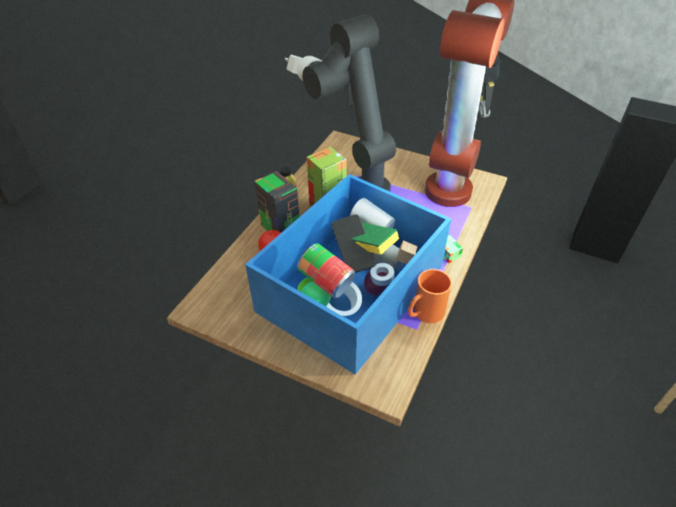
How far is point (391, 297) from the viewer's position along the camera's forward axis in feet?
3.80

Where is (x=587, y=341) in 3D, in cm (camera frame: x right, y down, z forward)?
(100.3, 35.5, 215.1)

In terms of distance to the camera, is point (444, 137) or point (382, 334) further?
point (444, 137)

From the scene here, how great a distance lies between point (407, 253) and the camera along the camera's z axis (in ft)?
4.27

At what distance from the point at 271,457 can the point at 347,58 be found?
130.5cm

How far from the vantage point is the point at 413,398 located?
198.0 centimetres

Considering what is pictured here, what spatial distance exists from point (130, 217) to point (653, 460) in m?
2.45

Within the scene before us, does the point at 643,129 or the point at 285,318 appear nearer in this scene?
the point at 285,318

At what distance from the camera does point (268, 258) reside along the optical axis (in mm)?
1234

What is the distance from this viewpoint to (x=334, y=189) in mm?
1363

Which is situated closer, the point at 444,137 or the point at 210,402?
the point at 444,137

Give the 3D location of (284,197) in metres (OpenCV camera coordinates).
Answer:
(-0.138, -0.144, 1.376)

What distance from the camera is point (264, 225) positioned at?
1.50m

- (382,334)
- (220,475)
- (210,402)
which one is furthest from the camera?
(210,402)

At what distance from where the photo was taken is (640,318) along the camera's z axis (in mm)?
2232

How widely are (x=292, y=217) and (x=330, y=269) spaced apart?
351mm

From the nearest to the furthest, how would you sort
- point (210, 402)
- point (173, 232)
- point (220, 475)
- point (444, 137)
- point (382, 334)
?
point (382, 334), point (444, 137), point (220, 475), point (210, 402), point (173, 232)

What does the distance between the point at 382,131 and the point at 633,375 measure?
1407mm

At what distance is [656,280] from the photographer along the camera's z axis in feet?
7.80

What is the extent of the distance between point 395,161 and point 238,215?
118.9 cm

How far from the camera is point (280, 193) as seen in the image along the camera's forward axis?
4.495ft

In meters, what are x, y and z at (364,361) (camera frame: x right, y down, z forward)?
(0.059, 0.240, 1.194)

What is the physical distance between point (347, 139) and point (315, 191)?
1.443 ft
